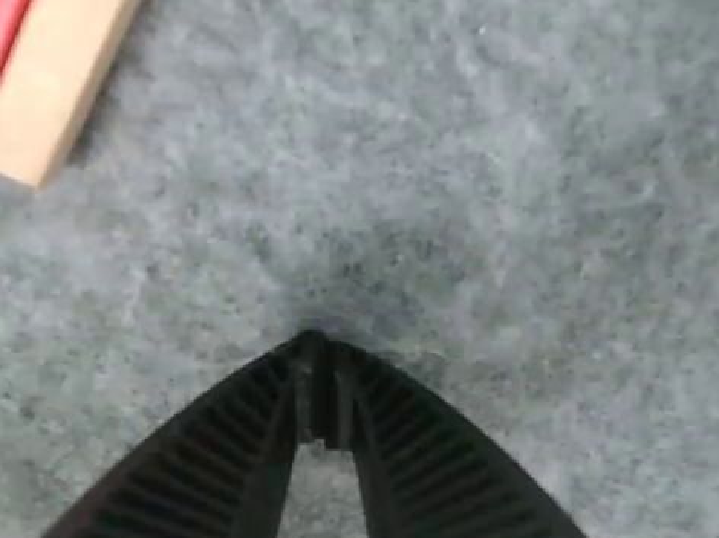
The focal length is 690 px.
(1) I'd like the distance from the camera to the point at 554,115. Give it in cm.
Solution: I'd estimate 9.7 cm.
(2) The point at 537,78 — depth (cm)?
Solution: The point at 537,78 sits about 9.5 cm away.
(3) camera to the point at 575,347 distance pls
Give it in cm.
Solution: 11.3 cm or so.
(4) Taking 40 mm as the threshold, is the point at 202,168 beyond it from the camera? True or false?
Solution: true
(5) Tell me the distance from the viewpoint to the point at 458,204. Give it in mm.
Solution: Maybe 103 mm.
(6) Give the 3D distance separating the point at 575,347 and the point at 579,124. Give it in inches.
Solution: The distance is about 1.5 in.
